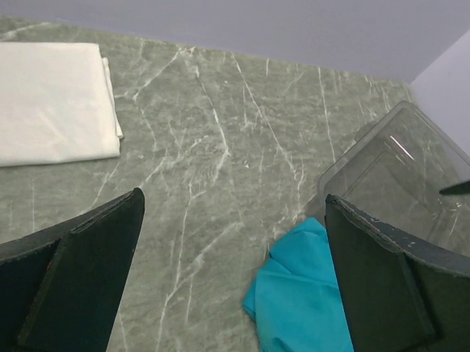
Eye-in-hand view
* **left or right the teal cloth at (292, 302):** Right.
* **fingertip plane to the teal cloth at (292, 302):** 0.036 m.
